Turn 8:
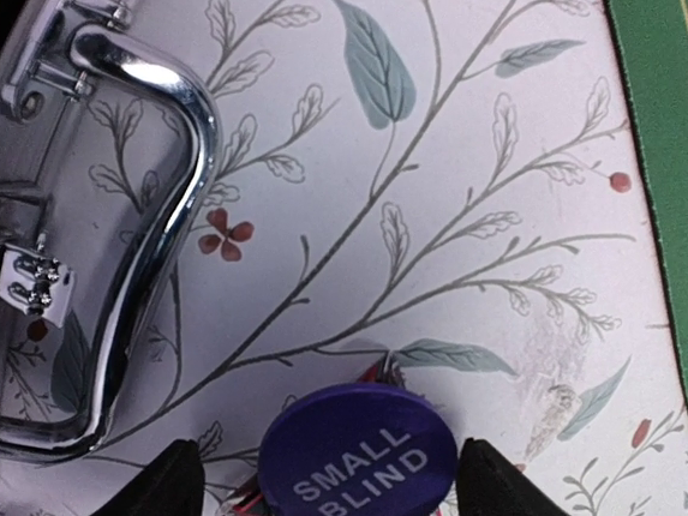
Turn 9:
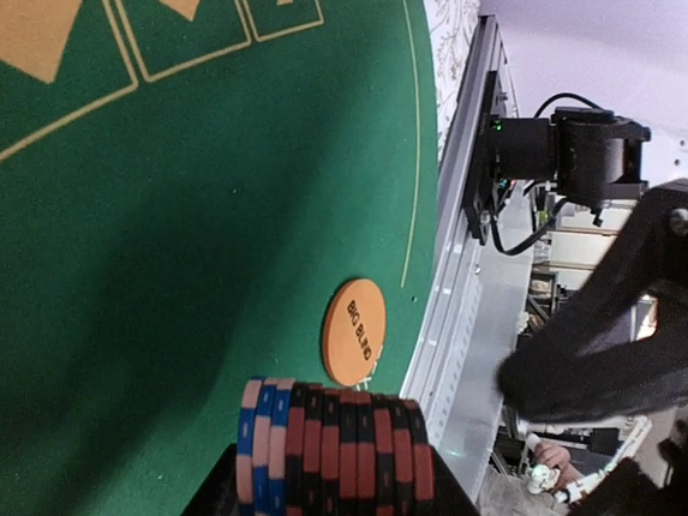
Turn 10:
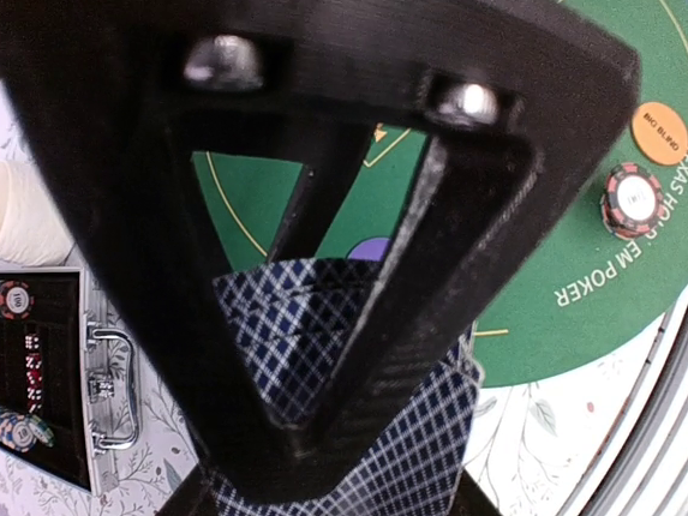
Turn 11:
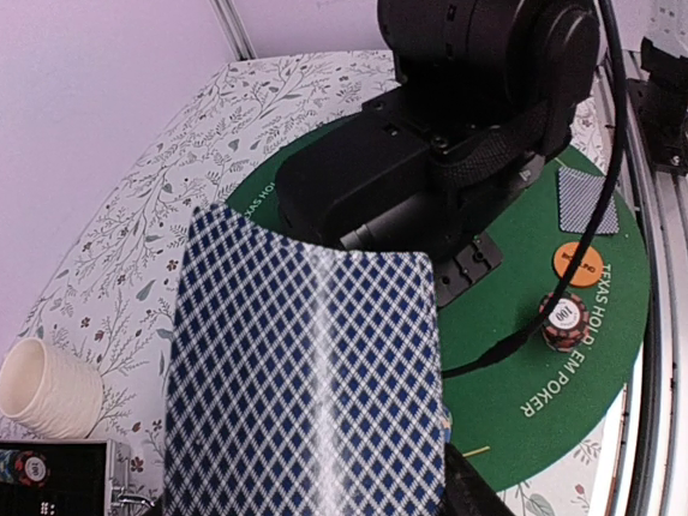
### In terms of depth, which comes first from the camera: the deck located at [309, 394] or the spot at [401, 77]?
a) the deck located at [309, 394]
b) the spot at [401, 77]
a) the deck located at [309, 394]

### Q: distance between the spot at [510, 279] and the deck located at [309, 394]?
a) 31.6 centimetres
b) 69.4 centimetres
a) 31.6 centimetres

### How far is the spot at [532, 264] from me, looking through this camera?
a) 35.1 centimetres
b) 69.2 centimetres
a) 35.1 centimetres

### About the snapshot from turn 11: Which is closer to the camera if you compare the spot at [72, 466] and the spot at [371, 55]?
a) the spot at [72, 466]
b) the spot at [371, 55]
a) the spot at [72, 466]

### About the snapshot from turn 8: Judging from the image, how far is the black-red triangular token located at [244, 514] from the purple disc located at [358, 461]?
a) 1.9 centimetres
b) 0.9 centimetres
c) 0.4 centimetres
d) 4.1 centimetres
d) 4.1 centimetres

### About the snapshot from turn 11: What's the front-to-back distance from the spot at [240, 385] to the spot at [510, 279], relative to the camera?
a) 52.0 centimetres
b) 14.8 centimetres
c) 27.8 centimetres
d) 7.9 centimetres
c) 27.8 centimetres

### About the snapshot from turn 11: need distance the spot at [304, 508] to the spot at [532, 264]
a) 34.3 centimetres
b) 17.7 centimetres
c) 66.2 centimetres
a) 34.3 centimetres

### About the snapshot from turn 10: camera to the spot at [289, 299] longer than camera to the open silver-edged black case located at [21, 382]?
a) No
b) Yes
a) No

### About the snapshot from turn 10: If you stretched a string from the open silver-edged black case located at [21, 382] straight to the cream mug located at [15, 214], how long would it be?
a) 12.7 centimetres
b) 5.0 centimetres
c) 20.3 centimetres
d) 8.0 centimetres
c) 20.3 centimetres

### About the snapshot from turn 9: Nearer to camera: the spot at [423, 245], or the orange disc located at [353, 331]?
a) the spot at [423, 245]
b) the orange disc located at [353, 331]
b) the orange disc located at [353, 331]

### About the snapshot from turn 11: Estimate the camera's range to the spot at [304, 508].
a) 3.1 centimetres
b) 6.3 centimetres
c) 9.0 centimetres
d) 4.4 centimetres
b) 6.3 centimetres

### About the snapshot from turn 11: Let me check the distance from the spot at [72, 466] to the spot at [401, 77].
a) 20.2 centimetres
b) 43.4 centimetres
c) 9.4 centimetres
b) 43.4 centimetres

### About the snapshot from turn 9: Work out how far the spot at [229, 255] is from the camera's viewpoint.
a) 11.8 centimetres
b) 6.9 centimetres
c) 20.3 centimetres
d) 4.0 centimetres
a) 11.8 centimetres

